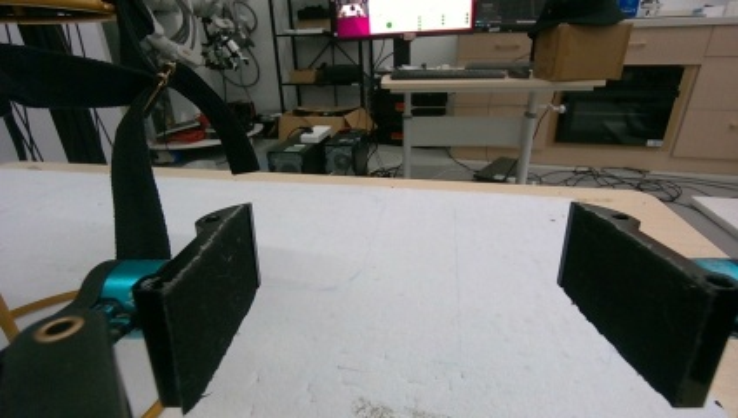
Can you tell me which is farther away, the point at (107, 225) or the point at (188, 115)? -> the point at (188, 115)
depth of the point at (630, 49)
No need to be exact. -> 2.0 metres
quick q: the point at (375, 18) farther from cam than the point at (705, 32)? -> no
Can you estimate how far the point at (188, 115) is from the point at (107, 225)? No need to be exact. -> 2.7 metres
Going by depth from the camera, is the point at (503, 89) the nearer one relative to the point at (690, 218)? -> yes
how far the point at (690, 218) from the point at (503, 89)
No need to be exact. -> 1.1 metres
